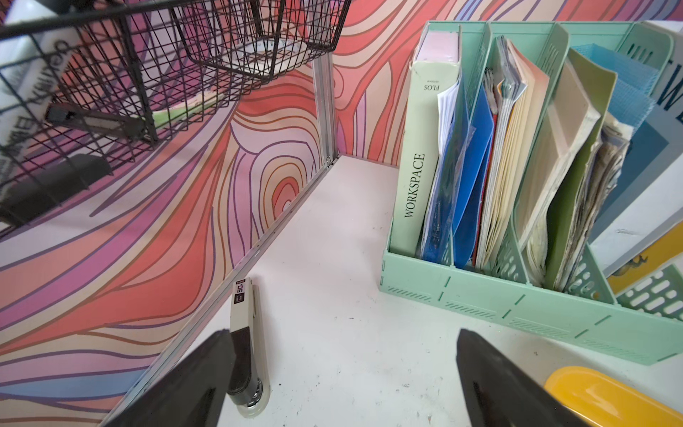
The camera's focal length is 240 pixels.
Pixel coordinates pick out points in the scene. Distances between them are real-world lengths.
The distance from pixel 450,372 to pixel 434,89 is 29.8 centimetres.
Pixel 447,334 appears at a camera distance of 31.7 centimetres.
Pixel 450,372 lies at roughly 28.8 centimetres from the camera.
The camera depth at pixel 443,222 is 30.4 centimetres.
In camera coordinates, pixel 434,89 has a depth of 21.6 centimetres.
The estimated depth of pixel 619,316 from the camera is 24.8 centimetres.
